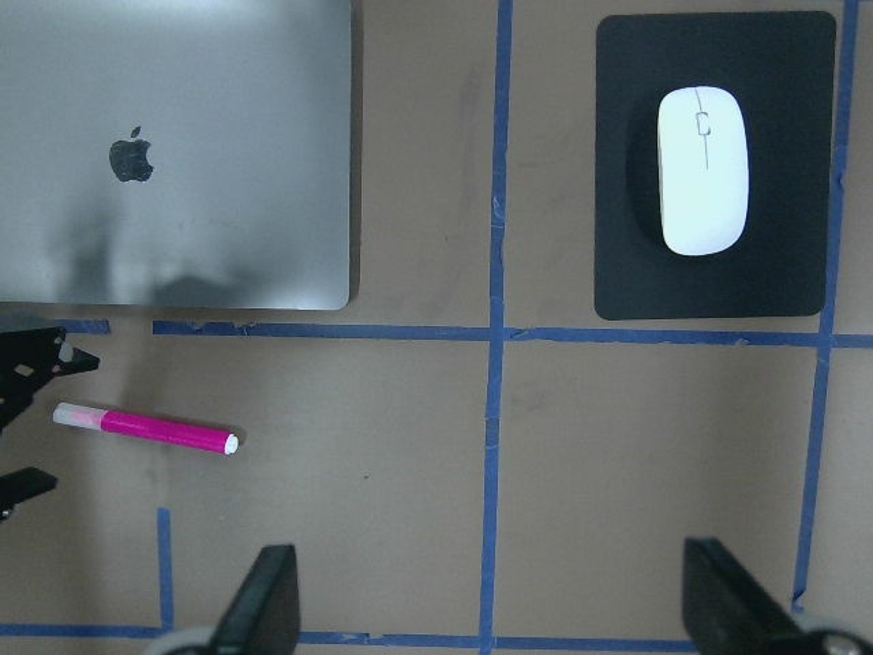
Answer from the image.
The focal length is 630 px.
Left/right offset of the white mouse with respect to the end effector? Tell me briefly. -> Close to 16.2 centimeters to the right.
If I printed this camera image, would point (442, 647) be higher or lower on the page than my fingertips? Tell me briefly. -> Point (442, 647) is lower in the camera image.
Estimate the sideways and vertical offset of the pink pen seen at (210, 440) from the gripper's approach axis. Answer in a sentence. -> Move 17.9 centimeters to the left and 5.7 centimeters down.
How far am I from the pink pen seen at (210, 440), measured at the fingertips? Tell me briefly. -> approx 35.2 centimeters
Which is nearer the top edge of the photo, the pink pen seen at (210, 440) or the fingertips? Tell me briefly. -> The pink pen seen at (210, 440) is closer to the top edge than the fingertips.
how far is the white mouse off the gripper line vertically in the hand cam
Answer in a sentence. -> Offset is 16.0 centimeters up.
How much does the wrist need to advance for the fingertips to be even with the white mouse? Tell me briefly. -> Roughly 28.2 centimeters ahead of the tips.
